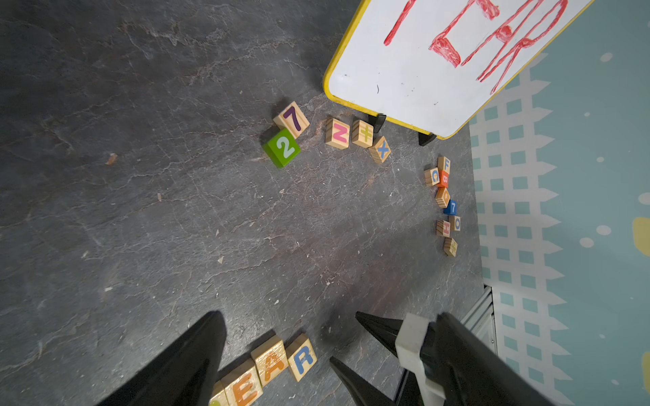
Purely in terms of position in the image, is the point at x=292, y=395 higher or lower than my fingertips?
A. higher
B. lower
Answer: B.
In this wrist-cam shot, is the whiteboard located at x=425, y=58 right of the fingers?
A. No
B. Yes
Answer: B.
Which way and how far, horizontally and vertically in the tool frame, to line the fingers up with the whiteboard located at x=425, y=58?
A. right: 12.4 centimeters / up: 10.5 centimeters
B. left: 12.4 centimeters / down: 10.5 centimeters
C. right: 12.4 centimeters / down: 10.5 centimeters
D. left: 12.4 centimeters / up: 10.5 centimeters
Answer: A.
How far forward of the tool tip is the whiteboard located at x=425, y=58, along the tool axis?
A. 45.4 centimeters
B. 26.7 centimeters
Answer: B.
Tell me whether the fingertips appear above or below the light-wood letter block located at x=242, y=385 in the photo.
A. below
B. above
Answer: B.
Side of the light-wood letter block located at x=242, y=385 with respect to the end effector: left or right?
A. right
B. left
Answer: B.
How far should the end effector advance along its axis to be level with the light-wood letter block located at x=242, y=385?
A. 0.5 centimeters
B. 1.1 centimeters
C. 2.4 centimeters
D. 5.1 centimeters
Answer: D.
